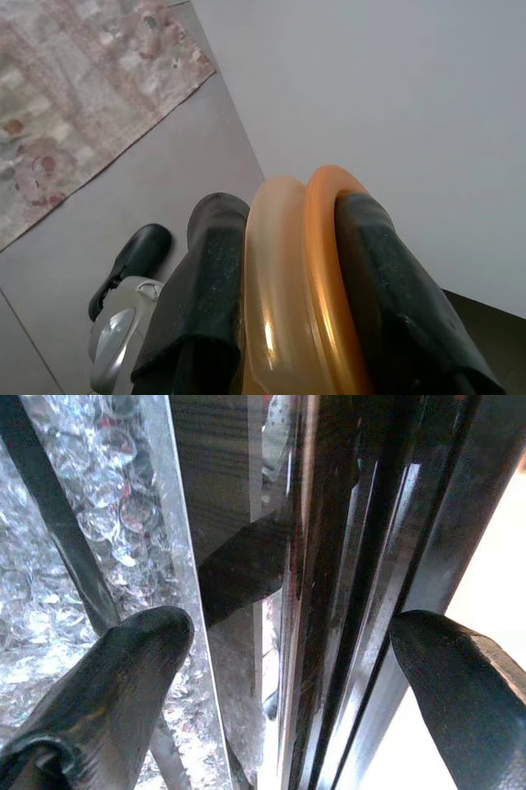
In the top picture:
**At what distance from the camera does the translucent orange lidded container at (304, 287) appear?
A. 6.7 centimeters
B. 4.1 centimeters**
A

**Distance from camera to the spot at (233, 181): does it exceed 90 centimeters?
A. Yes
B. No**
B

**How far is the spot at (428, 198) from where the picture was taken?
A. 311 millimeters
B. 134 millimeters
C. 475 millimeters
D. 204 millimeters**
A

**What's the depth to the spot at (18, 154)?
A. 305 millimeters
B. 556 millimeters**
B

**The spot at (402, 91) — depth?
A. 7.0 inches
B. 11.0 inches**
B

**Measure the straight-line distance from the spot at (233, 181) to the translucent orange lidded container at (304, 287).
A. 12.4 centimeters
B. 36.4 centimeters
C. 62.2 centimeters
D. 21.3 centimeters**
C

